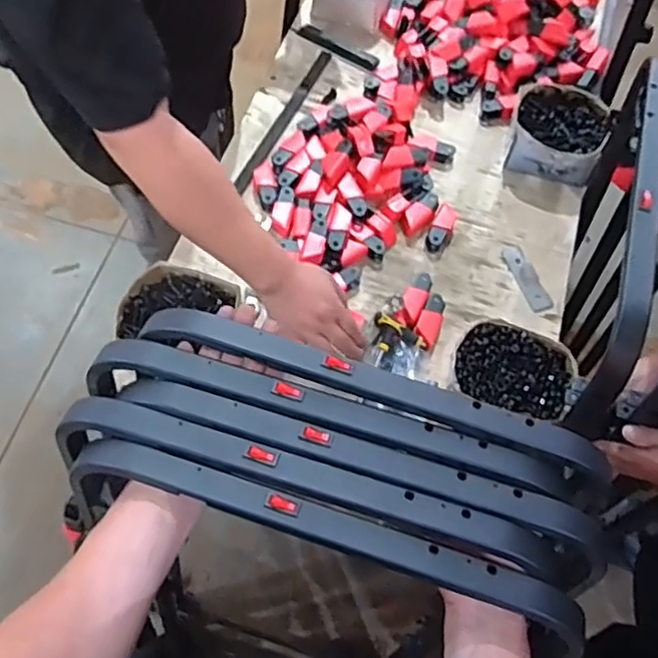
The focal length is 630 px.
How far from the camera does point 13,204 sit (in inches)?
75.84

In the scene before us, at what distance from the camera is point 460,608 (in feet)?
1.77

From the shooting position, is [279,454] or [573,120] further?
[573,120]

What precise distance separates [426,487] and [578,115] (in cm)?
82.0

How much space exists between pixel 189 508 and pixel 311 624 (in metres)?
1.02

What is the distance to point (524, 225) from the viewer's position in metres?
1.07

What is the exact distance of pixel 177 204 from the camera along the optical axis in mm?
761

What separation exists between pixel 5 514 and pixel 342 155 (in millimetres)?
1224

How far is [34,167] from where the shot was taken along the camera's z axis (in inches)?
78.84

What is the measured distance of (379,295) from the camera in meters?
0.99

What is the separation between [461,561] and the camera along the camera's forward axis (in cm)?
52.4

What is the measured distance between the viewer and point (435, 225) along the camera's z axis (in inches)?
40.43

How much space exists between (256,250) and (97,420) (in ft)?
1.01

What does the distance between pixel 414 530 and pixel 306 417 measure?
13.4cm

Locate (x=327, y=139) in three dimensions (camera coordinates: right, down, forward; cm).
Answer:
(-0.3, -32.5, 109.5)

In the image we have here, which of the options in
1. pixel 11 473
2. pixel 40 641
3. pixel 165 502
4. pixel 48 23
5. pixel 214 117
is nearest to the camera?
pixel 40 641

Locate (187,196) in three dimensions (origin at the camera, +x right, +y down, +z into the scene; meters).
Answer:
(-0.170, -0.159, 0.760)

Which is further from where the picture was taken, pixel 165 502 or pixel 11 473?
pixel 11 473

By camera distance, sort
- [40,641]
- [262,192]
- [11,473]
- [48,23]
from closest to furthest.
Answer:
[40,641] < [48,23] < [262,192] < [11,473]

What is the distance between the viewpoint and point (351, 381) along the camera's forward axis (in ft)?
1.90

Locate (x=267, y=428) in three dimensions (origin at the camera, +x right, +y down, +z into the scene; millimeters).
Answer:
(-55, 89, 565)

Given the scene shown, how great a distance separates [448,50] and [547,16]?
0.696 ft

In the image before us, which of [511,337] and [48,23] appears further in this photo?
[511,337]
